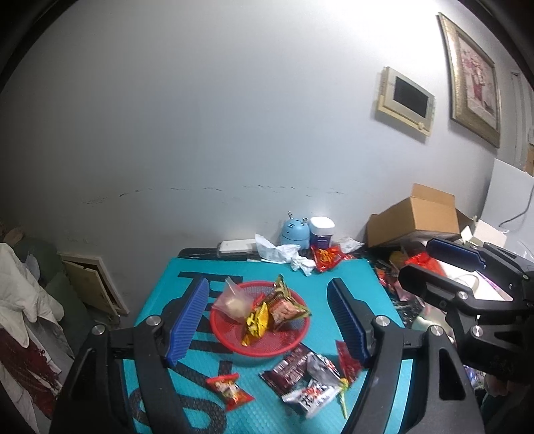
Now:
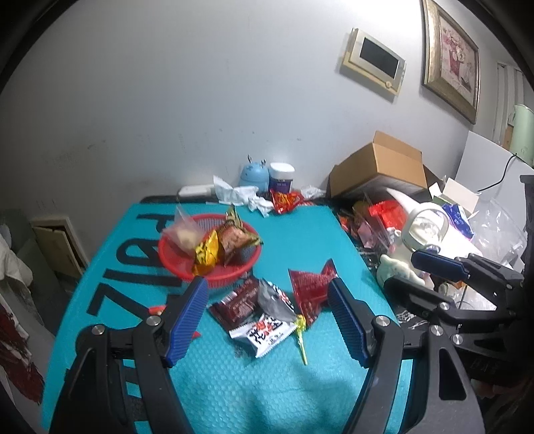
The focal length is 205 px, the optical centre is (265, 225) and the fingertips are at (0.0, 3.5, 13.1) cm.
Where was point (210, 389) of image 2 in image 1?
out of view
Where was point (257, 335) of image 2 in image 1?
[307, 400]
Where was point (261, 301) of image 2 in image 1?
[310, 370]
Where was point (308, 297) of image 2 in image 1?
[351, 364]
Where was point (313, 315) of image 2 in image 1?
[354, 377]
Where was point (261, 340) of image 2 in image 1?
[310, 403]
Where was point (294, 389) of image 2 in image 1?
out of view
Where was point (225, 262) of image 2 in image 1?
[275, 330]
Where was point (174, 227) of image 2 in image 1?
[223, 298]
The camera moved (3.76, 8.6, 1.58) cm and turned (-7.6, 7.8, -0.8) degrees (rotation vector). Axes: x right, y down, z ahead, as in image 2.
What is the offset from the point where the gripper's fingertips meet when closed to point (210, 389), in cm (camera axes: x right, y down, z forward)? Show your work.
In image 1: out of view, so can't triangulate
Depth by eye ≈ 19.3 cm
Right of the camera ≈ -7.1 cm
Down from the camera ≈ 20.9 cm
From the fingertips = (right, down, depth) − fingertips = (-7.1, 20.9, 19.3) − (0.0, 3.5, 13.1) = (-7.1, 17.4, 6.2) cm
Between the fingers? no
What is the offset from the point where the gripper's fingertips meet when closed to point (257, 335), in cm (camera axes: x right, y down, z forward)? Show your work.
In image 1: (307, 400)
Lens distortion: too large to triangulate
Depth by eye ≈ 24.1 cm
Right of the camera ≈ -1.1 cm
Down from the camera ≈ 14.4 cm
From the fingertips = (right, down, depth) − fingertips = (-1.1, 14.4, 24.1) − (0.0, 3.5, 13.1) = (-1.1, 10.9, 11.0) cm
Between the fingers? no
